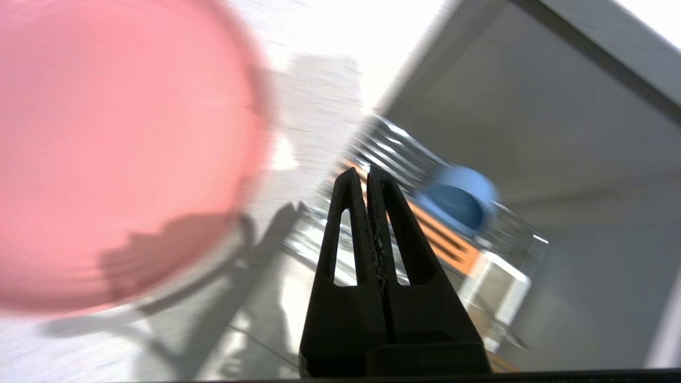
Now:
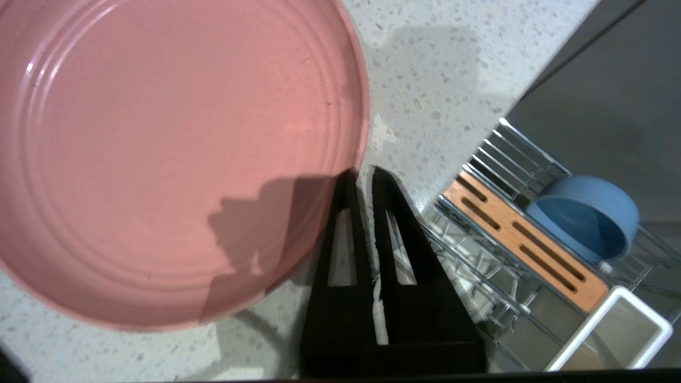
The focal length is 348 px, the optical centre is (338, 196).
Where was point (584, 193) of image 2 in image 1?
[460, 181]
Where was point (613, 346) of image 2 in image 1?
[491, 301]
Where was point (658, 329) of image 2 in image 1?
[520, 282]
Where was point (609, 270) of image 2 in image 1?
[484, 242]
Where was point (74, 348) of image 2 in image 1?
out of view
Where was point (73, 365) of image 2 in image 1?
out of view
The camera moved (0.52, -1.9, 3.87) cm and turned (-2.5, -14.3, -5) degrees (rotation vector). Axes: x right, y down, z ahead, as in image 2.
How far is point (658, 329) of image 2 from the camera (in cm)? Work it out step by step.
Same point in image 1: (520, 282)
Lens distortion: small
Corrected for the turn = (520, 282) rotated by (2.5, 14.3, 5) degrees = (637, 303)
Disparity in y = 303 - 329 = -26 px
Pixels from centre = 303 - 196 = 107 px
Depth = (focal length · move down - pixels from centre · move ahead) / disparity = (348 · (-1.9) - 107 · 3.87) / (-26) = (-661.2 - 414.09) / (-26) = -1075.29 / (-26) = 41.4 cm
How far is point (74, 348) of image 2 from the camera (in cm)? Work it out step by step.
Same point in image 1: out of view, so can't triangulate
Depth ≈ 18.0 cm
